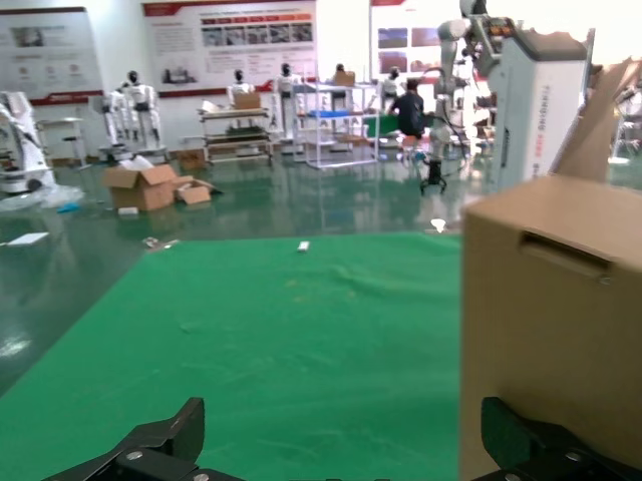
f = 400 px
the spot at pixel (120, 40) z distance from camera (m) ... 5.63
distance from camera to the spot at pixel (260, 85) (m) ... 6.05
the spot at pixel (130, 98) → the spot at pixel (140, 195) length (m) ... 2.56
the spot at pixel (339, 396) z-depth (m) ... 0.47
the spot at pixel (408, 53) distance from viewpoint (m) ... 5.88
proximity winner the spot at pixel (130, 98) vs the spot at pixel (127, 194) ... spot at pixel (127, 194)
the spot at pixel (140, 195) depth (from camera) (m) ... 3.69
